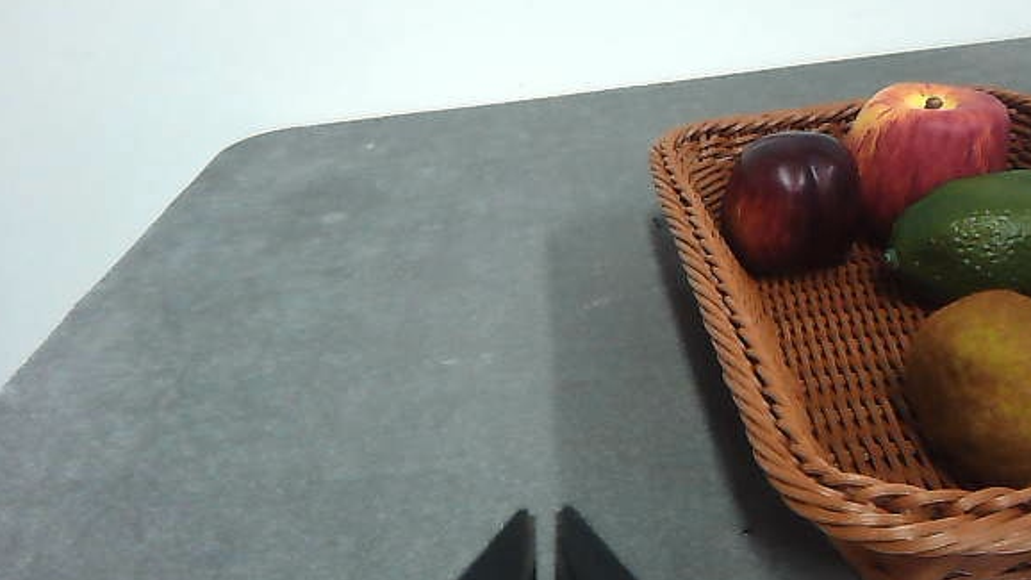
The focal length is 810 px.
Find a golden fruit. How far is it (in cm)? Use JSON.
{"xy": [1008, 389], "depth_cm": 24.2}
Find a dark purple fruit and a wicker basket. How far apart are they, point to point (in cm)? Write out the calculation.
Dark purple fruit: at (791, 202), depth ≈ 35.5 cm
Wicker basket: at (803, 445), depth ≈ 21.1 cm
Offset in the image plane ≈ 9.6 cm
Depth offset = 35.5 - 21.1 = 14.4 cm
Distance = √(offset in the image plane² + depth offset²) = √(9.6² + 14.4²) = 17.3 cm
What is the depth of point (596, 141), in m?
0.61
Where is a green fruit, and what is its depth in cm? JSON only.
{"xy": [998, 232], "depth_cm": 31.4}
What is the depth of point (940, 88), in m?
0.38
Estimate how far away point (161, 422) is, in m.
0.36
